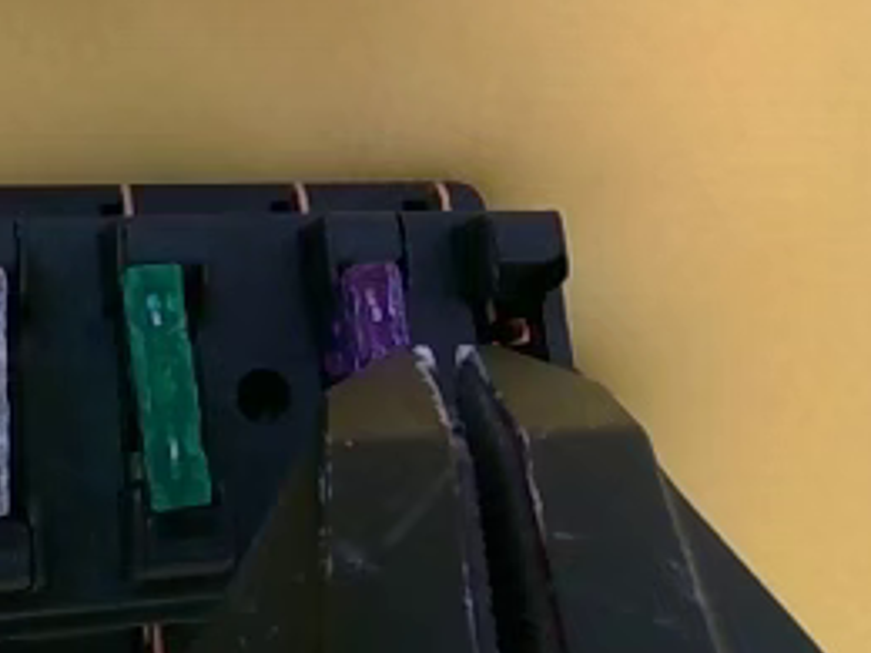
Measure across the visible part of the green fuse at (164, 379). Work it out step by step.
Actual span ≈ 2.2 cm
Edge pixels: (150, 267), (181, 506)
Span in pixels = √((181 − 150)² + (506 − 267)²) = 241 px
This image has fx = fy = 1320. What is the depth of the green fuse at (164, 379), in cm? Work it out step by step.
Distance = focal length × actual span ÷ span in pixels = 1320 × 2.2 ÷ 241 = 12.0 cm
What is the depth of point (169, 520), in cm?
11.7
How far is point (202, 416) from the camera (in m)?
0.121
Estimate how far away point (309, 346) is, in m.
0.126
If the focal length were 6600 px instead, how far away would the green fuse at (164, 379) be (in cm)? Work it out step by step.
Distance = focal length × actual span ÷ span in pixels = 6600 × 2.2 ÷ 241 = 60.2 cm
